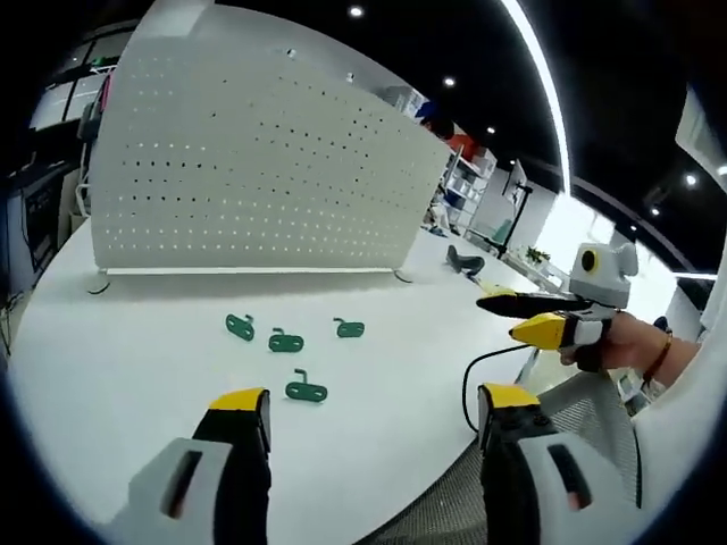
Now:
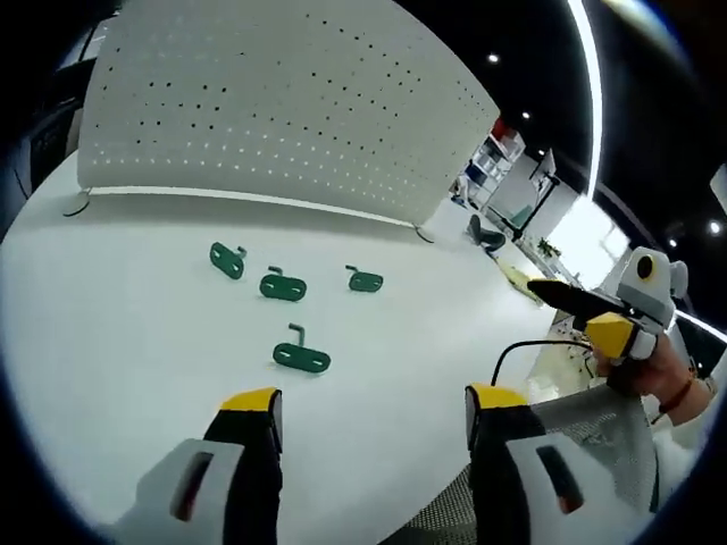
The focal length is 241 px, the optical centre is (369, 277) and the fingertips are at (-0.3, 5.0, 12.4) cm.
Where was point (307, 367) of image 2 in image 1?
[310, 397]
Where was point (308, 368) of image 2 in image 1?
[311, 398]
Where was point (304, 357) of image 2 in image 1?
[308, 390]
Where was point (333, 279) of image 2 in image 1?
[324, 331]
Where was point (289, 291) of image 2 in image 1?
[291, 345]
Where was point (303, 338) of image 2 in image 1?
[306, 378]
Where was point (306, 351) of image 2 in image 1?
[309, 386]
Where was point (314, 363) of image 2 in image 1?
[315, 394]
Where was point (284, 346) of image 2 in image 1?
[293, 384]
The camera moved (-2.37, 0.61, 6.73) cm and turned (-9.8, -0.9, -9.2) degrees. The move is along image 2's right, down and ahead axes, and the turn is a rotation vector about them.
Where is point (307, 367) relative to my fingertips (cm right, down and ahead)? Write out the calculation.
Match in image 1: (310, 397)
Lens distortion: too large to triangulate
Estimated depth ≈ 17.3 cm
Right of the camera ≈ -4.8 cm
Down from the camera ≈ 6.9 cm
Offset = (right, down, depth) - fingertips = (-4.8, 6.9, 17.3) - (-0.3, 5.0, 12.4) = (-4.5, 1.9, 4.9) cm
Would closing now pinch that exact spot? no
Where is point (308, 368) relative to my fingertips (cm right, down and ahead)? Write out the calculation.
Match in image 1: (311, 398)
Lens distortion: too large to triangulate
Estimated depth ≈ 17.4 cm
Right of the camera ≈ -4.8 cm
Down from the camera ≈ 7.1 cm
Offset = (right, down, depth) - fingertips = (-4.8, 7.1, 17.4) - (-0.3, 5.0, 12.4) = (-4.5, 2.1, 5.0) cm
Would closing now pinch that exact spot? no
